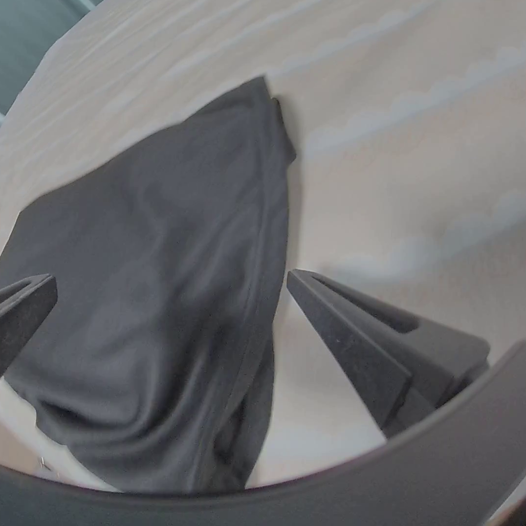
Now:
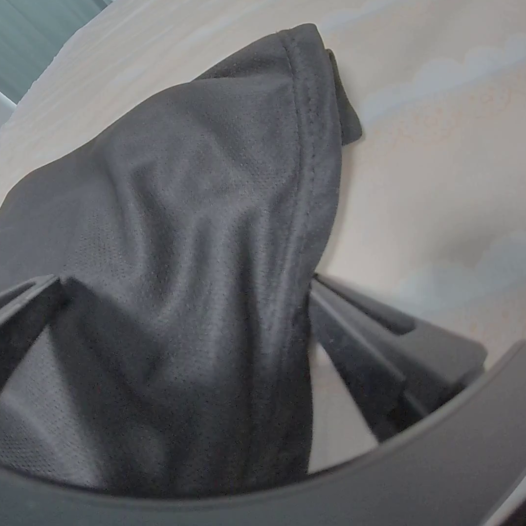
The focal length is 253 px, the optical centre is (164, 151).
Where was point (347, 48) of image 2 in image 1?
[297, 91]
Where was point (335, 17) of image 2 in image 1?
[291, 61]
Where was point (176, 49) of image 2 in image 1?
[161, 80]
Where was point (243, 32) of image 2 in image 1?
[218, 69]
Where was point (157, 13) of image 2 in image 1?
[140, 36]
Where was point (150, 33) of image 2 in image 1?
[135, 58]
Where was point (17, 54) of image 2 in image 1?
out of view
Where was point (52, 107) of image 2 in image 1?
[47, 127]
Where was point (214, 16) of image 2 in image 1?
[193, 49]
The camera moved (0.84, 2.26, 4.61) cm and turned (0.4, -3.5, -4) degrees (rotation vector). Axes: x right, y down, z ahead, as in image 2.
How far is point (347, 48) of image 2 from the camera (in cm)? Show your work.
Match in image 1: (297, 91)
Lens distortion: too large to triangulate
Depth ≈ 11.4 cm
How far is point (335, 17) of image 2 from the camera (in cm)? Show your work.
Match in image 1: (291, 61)
Lens distortion: too large to triangulate
Depth ≈ 13.2 cm
